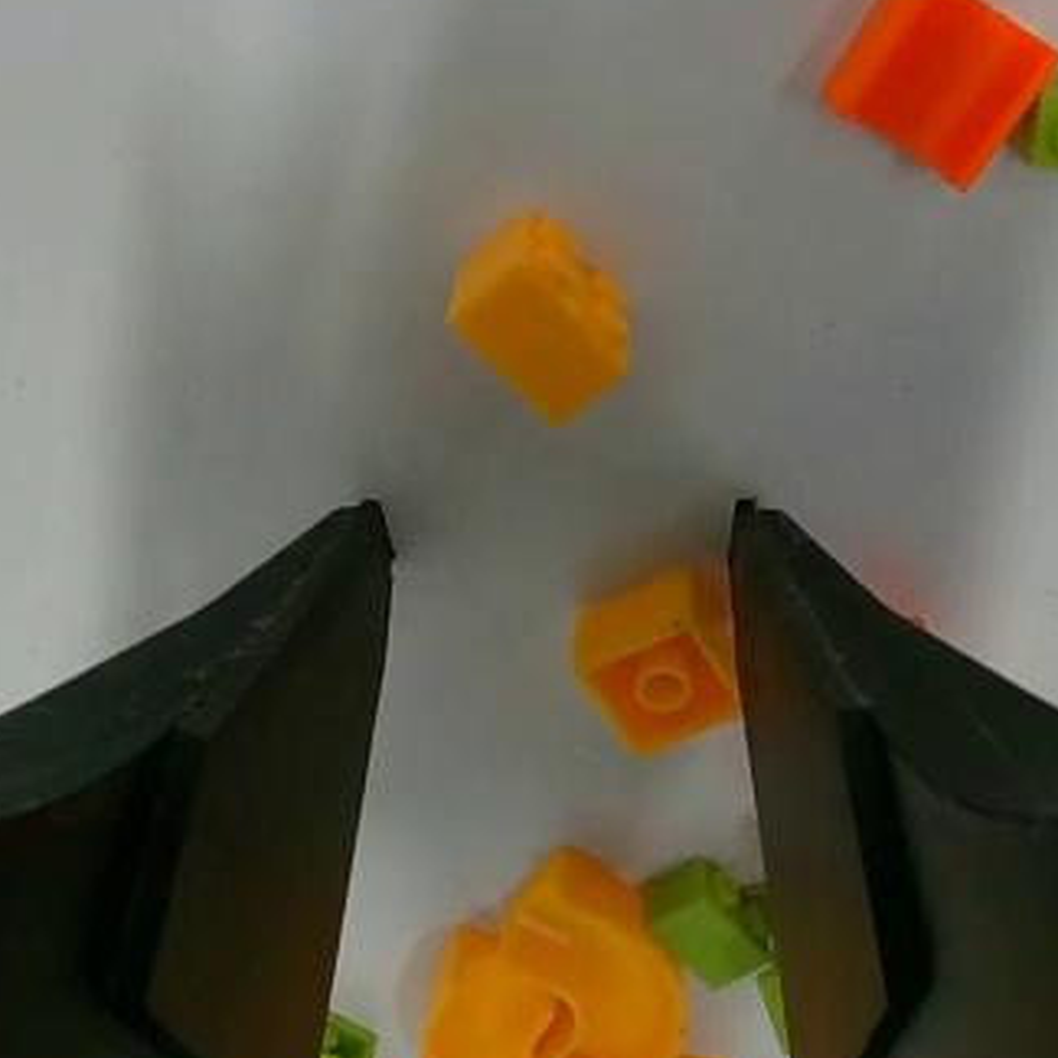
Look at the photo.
To wedge a folded napkin into the gap between the small orange brick at (938, 73) and the tiny orange plastic brick at (540, 311), which side of the tiny orange plastic brick at (540, 311) should it go against, from the camera's view: left or right?
right
If the tiny orange plastic brick at (540, 311) were stacked directly on top of the small orange brick at (938, 73), which way would the tiny orange plastic brick at (540, 311) have to shift sideways in the image: left or right?
right
